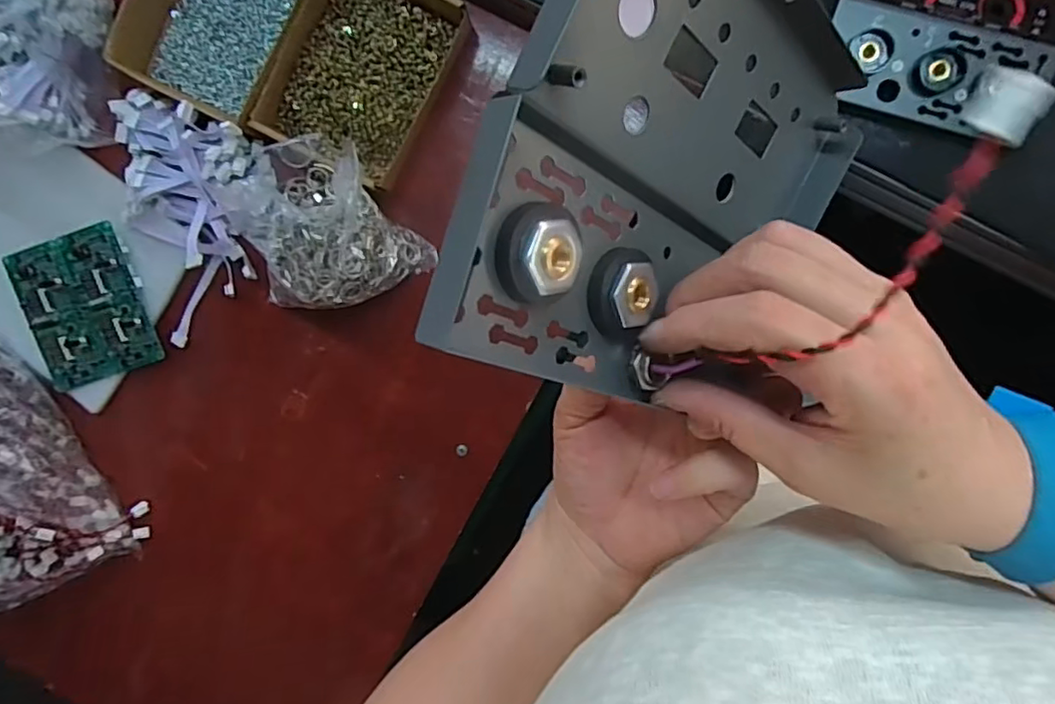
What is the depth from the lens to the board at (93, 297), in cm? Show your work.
Opposite edges: (59, 236), (113, 377)
Actual size parallel to the image plane ≈ 14.3 cm
Size in pixels = sqrt((113 - 59)^2 + (377 - 236)^2) = 151 px
Focal length ≈ 610 px
Distance = focal length * actual size / size in pixels = 610 * 14.3 / 151 = 57.8 cm
